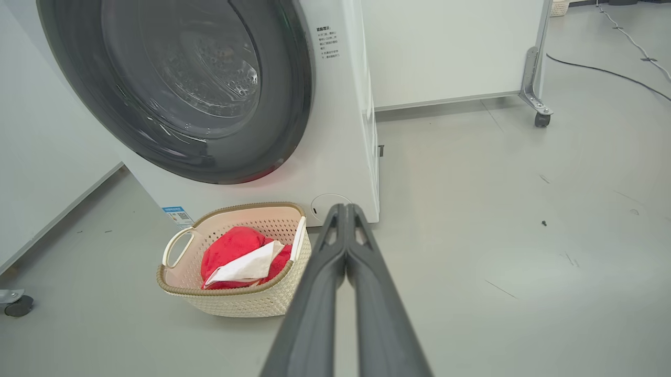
Input: Depth of the surface at (610, 160) minus depth of the surface at (331, 87) in meters? Roughly is fine.
Output: 0.23
Input: I need to know: is the surface at (52, 356) nearer the camera than the surface at (577, 321) is? Write 1 for yes and 0 for no.
Output: 0
Input: If I'm looking through this camera, how far away is the surface at (415, 300) in meters? Roughly is fine.
Output: 0.48
Input: So how far away from us is the surface at (210, 256) in this picture in meters? Roughly is fine.
Output: 0.50
